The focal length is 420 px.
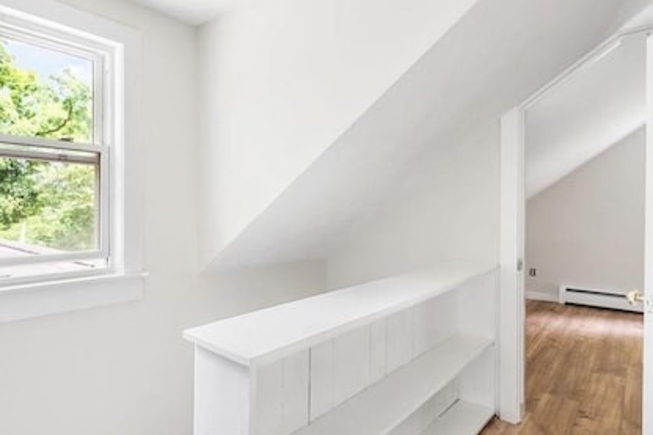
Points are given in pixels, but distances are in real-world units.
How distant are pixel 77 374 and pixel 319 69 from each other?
57.5 inches

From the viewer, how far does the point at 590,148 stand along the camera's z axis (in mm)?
4567

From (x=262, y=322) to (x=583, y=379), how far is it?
8.56ft

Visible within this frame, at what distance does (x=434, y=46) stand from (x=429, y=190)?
4.36ft

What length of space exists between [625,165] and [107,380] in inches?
209

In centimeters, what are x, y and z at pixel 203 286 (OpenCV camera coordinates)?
(-61, 34, 205)

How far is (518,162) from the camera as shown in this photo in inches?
91.8

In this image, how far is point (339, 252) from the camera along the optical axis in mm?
2900

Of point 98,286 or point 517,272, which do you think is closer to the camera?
point 98,286

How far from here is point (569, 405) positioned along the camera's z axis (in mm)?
2564

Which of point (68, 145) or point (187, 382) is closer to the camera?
point (68, 145)

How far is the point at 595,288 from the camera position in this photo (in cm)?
493

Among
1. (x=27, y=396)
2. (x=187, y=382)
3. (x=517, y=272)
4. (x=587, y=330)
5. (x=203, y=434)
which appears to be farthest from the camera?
(x=587, y=330)

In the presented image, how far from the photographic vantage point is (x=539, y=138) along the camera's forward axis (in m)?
3.54

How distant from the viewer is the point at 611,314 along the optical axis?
4567 millimetres

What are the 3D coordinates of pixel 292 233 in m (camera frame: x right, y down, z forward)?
(-0.18, 0.08, 2.15)

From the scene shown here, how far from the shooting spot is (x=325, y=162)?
161cm

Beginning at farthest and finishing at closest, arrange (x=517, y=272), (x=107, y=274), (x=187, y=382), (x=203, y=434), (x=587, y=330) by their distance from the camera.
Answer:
(x=587, y=330) → (x=517, y=272) → (x=187, y=382) → (x=107, y=274) → (x=203, y=434)

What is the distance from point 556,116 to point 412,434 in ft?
8.27

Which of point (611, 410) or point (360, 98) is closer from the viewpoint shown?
point (360, 98)

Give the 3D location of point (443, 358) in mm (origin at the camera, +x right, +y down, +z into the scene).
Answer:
(545, 671, 2104)

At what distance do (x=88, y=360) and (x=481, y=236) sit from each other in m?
2.01

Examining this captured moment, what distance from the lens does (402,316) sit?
205 centimetres
